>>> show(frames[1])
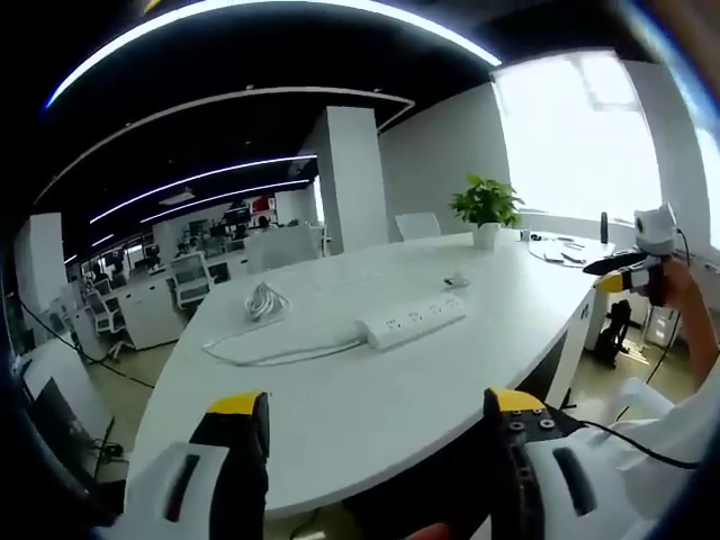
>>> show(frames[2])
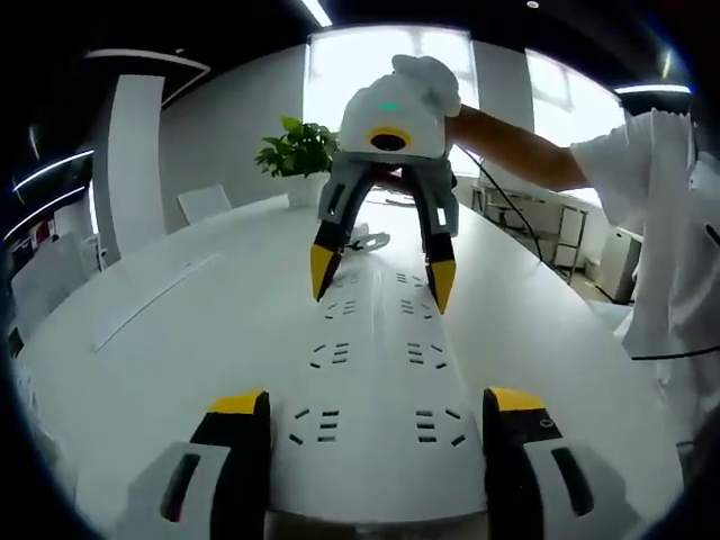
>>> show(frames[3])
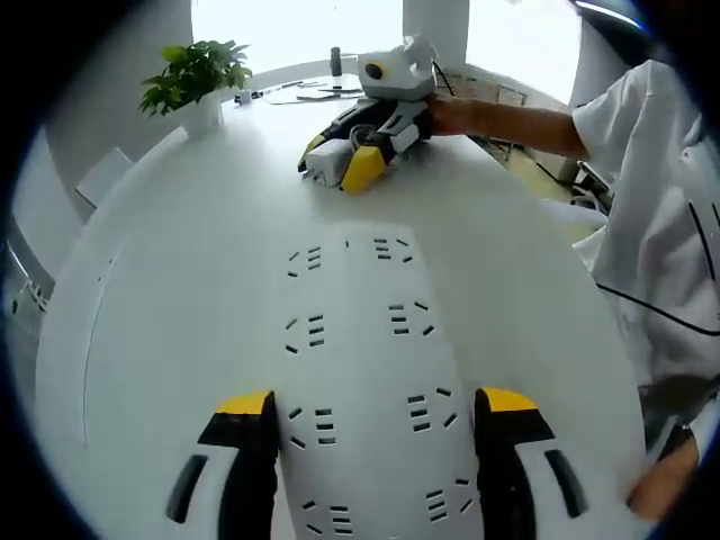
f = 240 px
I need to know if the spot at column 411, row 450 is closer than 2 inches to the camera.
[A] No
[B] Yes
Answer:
[A] No
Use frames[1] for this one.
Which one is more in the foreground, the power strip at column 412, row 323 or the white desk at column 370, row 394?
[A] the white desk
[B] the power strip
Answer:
[A] the white desk
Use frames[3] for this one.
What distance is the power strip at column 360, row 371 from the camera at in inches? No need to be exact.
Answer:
4 inches
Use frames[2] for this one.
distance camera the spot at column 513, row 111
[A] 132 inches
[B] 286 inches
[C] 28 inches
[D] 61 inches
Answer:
[D] 61 inches
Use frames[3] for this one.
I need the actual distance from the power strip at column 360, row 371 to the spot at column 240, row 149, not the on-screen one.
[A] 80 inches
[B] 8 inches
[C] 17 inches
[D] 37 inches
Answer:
[C] 17 inches
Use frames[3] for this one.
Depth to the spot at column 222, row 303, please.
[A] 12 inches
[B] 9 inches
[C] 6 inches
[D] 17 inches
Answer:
[C] 6 inches
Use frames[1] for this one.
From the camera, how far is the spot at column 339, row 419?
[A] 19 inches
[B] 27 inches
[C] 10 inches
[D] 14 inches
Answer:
[C] 10 inches
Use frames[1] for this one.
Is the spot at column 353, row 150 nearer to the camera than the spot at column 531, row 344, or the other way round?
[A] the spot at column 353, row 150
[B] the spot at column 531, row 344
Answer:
[B] the spot at column 531, row 344
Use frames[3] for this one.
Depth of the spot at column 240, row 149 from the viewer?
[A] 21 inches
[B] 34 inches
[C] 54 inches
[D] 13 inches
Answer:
[D] 13 inches
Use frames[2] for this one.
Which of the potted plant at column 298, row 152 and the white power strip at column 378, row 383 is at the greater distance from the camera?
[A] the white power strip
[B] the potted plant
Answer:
[B] the potted plant
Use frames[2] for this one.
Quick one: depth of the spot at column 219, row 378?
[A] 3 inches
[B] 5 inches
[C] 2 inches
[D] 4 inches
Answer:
[B] 5 inches
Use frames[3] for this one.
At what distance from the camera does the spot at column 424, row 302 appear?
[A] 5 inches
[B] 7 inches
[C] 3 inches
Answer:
[A] 5 inches
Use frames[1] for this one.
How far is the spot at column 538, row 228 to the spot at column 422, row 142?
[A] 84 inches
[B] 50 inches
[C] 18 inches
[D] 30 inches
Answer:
[A] 84 inches
